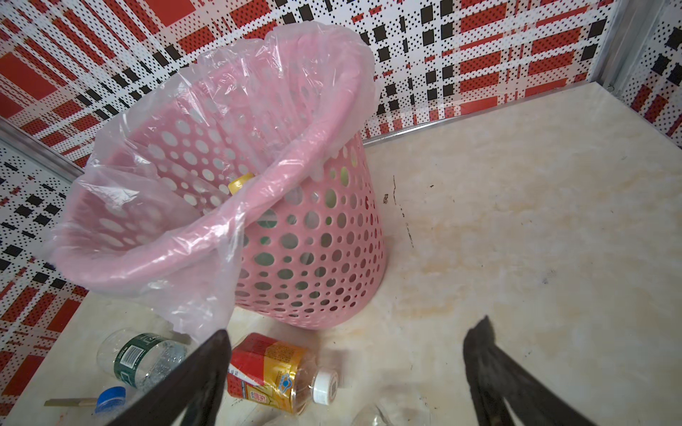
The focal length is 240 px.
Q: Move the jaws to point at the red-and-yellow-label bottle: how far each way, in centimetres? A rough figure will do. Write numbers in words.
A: eight centimetres to the left, then eighteen centimetres down
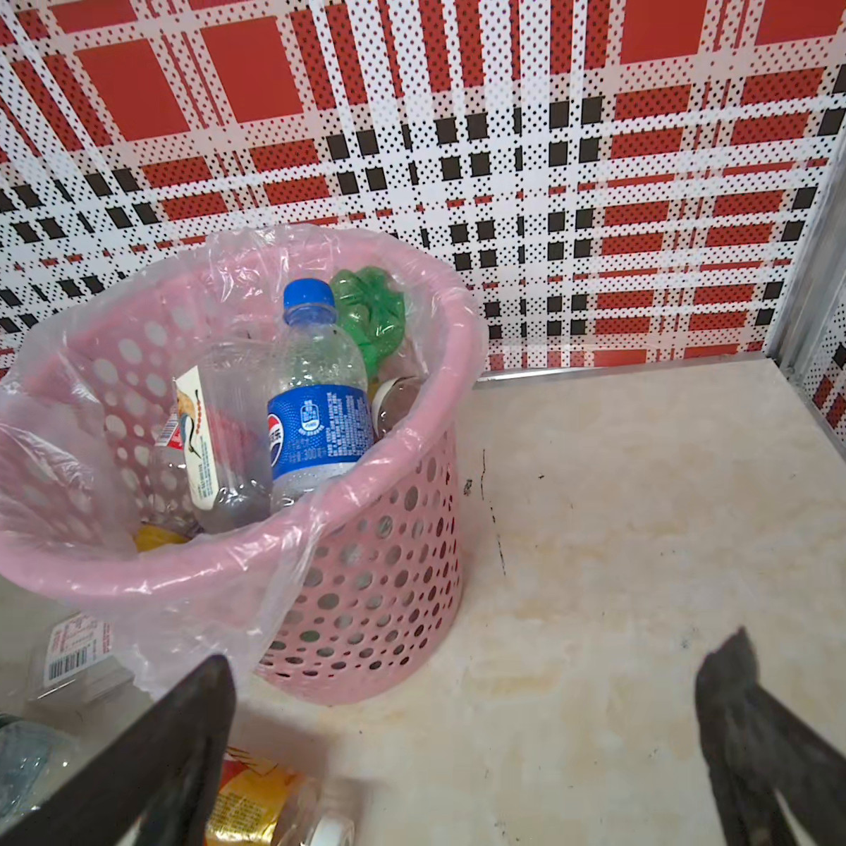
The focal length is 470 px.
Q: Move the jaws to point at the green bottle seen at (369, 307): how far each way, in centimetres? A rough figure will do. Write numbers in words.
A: six centimetres to the left, then one centimetre up
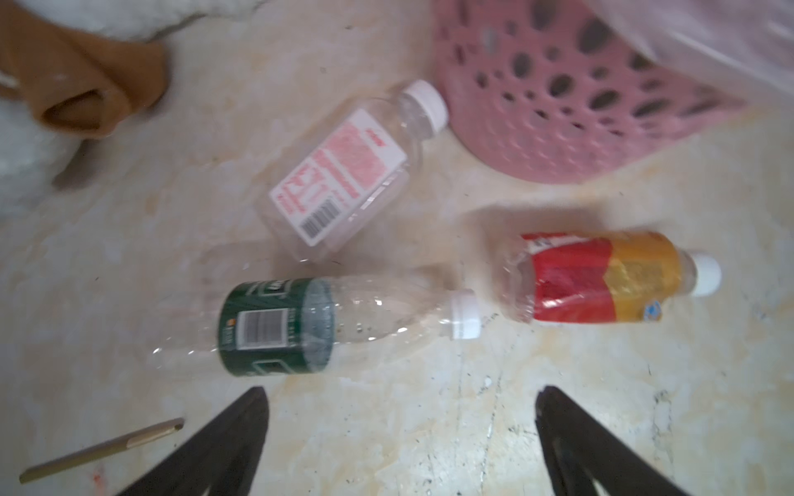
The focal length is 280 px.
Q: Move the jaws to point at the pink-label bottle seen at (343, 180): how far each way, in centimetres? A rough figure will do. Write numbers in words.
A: four centimetres to the left, then four centimetres up
